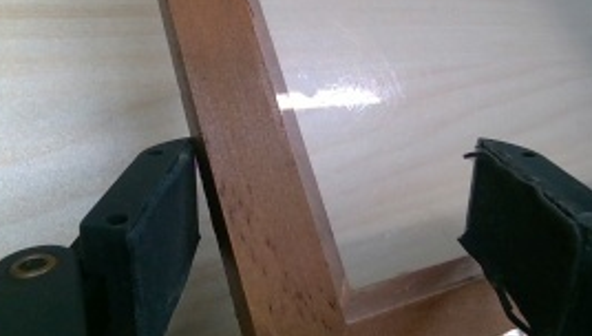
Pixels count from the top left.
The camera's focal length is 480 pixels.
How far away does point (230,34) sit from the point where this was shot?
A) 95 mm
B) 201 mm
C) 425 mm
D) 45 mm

A

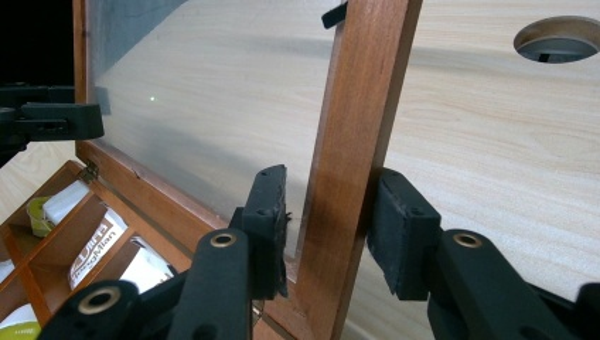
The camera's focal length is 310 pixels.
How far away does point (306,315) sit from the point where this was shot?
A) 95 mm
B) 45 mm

A

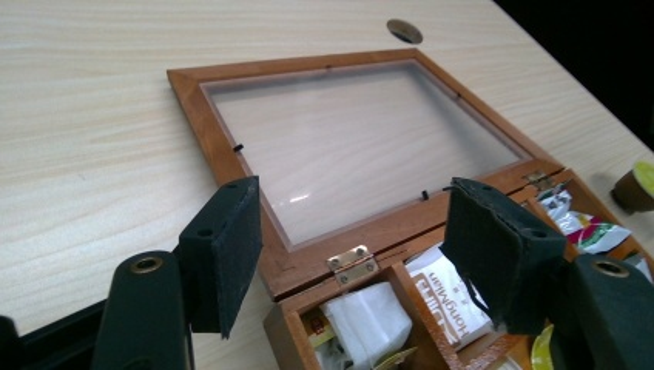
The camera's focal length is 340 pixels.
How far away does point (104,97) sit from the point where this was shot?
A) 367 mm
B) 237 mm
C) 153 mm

B

